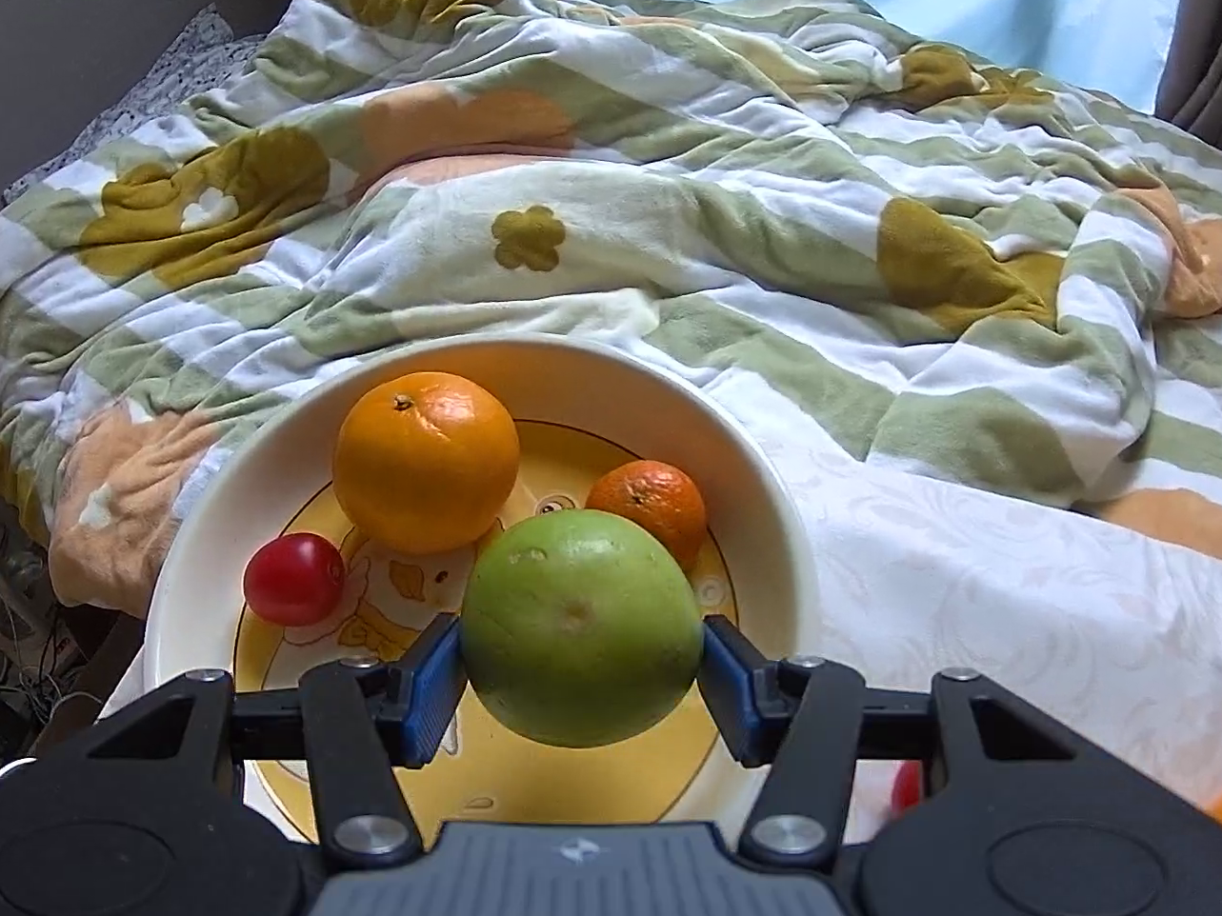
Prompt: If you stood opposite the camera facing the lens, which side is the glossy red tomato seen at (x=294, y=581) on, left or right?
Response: right

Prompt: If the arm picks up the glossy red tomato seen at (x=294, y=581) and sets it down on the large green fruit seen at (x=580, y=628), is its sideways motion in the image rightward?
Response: yes

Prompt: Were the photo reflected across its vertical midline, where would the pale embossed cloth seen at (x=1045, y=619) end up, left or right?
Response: left

